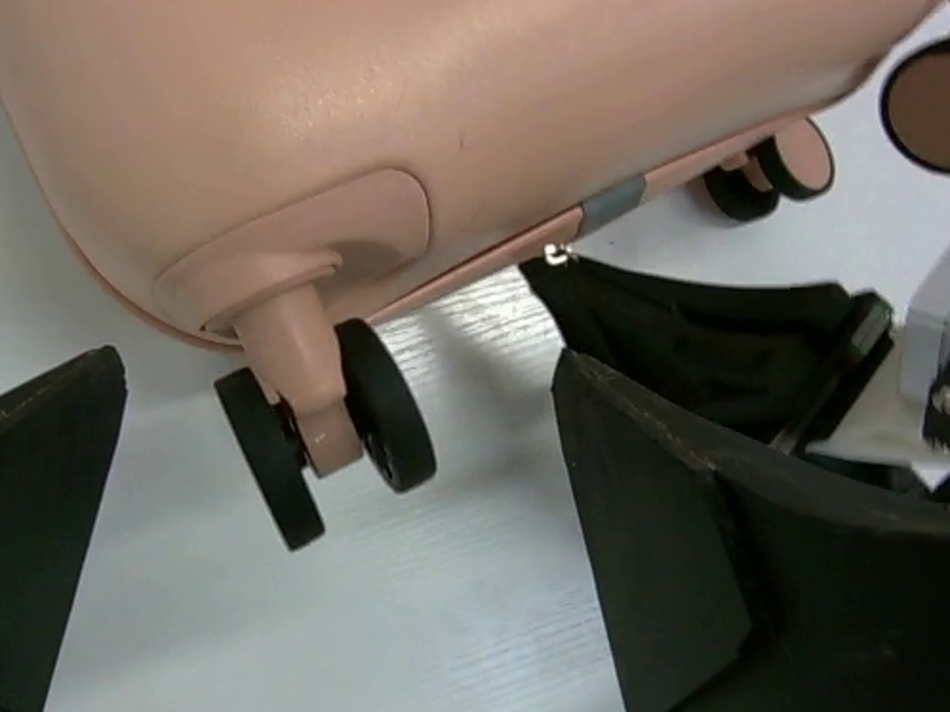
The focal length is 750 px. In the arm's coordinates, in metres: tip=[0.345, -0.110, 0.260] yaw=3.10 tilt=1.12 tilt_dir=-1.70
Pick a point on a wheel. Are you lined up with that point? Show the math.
Wheel: at (383, 406)
Spot straight below the gripper: (310, 388)
Error right in the image ≈ 0.020 m
Error up in the image ≈ -0.004 m
Image right, in the arm's axes = (cos(yaw), sin(yaw)) = (cos(3.10), sin(3.10)) = (-0.999, 0.042)
Image up, in the arm's axes = (-sin(yaw), cos(yaw)) = (-0.042, -0.999)
Move = error right * image right + error up * image up = 0.020 * (-0.999, 0.042) + (-0.004) * (-0.042, -0.999) = (-0.020, 0.005) m
New position = tip + move = (0.345, -0.110) + (-0.020, 0.005) = (0.325, -0.105) m
Distance to move = sqrt((-0.020)^2 + 0.005^2) = 0.021 m
Lined up (within 0.02 m)? 0.021 >= 0.02, so no
